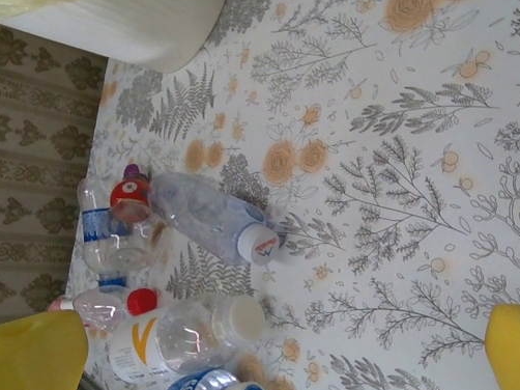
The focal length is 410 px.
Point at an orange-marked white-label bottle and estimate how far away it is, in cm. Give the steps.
Pixel: (135, 355)
Edge pixels: (135, 318), (142, 381)
Size in the image = sqrt((142 - 135)^2 + (381 - 318)^2) = 63 px
Actual size ≈ 5.8 cm
Depth = focal length * actual size / size in the image = 410 * 5.8 / 63 = 37.7 cm
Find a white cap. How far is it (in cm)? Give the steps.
Pixel: (259, 241)
Edge pixels: (240, 234), (274, 253)
Size in the image = sqrt((274 - 240)^2 + (253 - 234)^2) = 39 px
Actual size ≈ 3.2 cm
Depth = focal length * actual size / size in the image = 410 * 3.2 / 39 = 33.6 cm
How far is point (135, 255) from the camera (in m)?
0.507
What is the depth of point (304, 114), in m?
0.368
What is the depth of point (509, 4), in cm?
25.5
